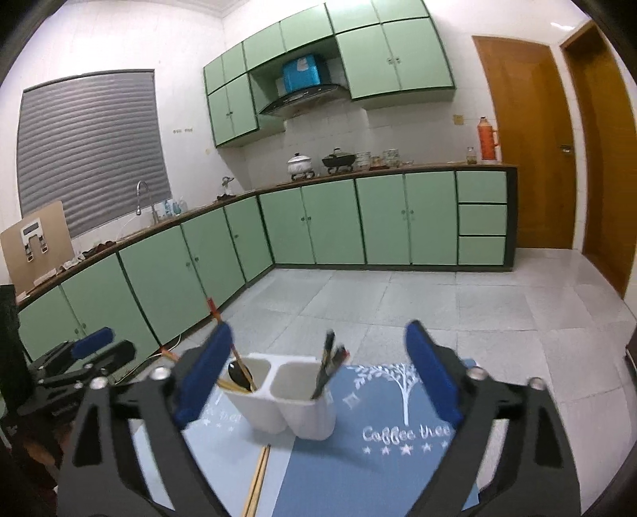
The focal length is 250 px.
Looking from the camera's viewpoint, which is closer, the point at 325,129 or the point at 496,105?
the point at 496,105

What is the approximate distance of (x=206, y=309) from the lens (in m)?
1.629

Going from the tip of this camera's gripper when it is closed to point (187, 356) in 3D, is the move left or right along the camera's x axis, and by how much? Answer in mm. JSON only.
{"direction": "left", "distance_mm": 58}

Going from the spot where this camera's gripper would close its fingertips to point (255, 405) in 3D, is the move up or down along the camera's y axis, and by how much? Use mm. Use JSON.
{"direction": "down", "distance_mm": 161}

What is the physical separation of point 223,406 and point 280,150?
2564 mm

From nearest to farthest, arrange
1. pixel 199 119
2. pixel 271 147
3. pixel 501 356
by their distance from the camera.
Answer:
pixel 501 356 < pixel 199 119 < pixel 271 147

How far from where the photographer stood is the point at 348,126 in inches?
80.47

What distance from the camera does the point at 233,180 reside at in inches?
100.50

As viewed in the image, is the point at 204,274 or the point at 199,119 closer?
the point at 204,274

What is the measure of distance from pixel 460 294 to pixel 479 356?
553 millimetres

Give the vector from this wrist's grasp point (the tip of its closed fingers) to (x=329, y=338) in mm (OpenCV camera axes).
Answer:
(7, 34, 81)

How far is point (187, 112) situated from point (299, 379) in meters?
2.652

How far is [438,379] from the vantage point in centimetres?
8.4

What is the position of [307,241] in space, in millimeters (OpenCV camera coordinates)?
(-100, -166, 2130)

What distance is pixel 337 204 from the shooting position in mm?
1863

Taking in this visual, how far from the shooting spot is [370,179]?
1.662m

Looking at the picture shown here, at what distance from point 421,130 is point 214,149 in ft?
6.847

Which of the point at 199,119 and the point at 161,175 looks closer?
the point at 161,175

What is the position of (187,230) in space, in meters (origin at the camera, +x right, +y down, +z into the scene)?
(-0.902, -0.206, 1.492)

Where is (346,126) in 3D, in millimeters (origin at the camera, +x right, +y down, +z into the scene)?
(260, -1267, 2054)

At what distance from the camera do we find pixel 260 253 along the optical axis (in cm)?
222.8

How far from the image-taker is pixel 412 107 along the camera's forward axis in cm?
171.8

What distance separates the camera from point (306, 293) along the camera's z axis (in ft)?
5.984

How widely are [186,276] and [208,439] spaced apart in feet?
4.586

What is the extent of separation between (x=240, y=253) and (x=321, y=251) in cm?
69.8

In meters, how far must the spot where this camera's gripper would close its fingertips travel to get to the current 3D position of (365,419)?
0.297

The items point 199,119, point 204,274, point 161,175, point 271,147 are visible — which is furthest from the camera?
point 271,147
